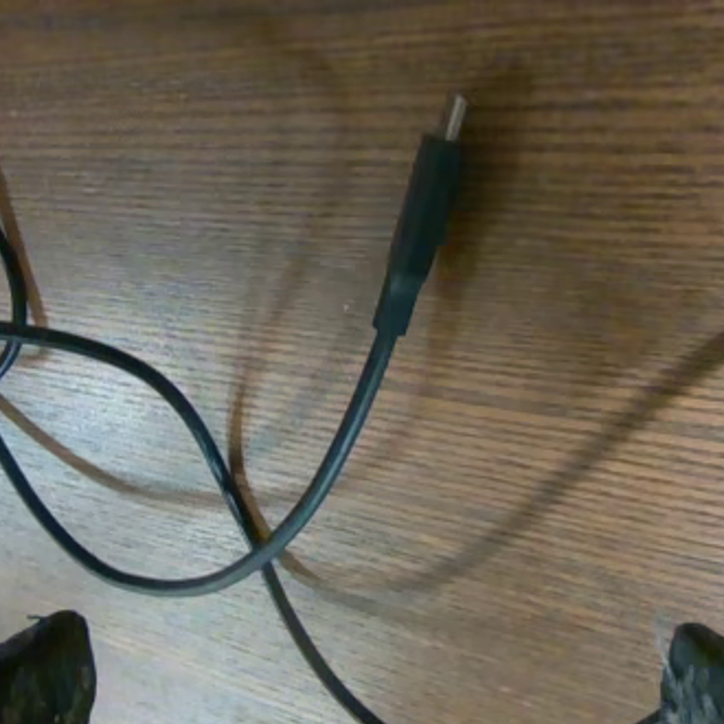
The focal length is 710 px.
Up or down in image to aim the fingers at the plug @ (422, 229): Up.
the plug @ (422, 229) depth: 5 in.
